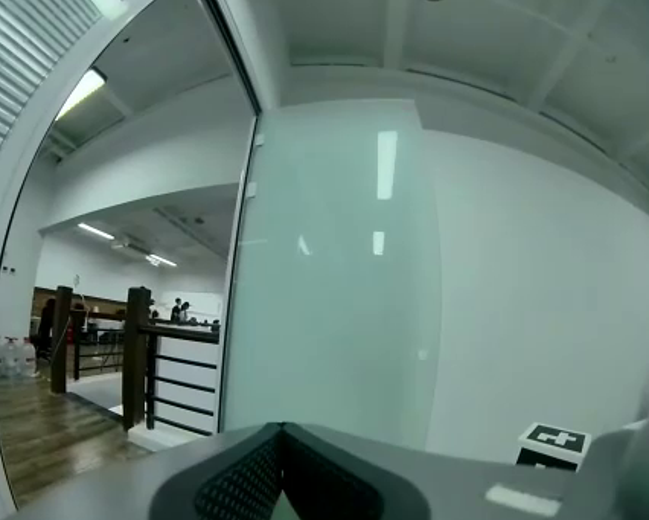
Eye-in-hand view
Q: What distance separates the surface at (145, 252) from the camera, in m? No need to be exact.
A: About 3.45m
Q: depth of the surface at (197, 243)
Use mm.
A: About 3445mm
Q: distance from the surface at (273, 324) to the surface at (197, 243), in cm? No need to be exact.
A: About 320cm
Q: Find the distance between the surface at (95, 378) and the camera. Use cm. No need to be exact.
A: About 184cm
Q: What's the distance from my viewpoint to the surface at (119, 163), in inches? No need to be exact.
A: About 80in
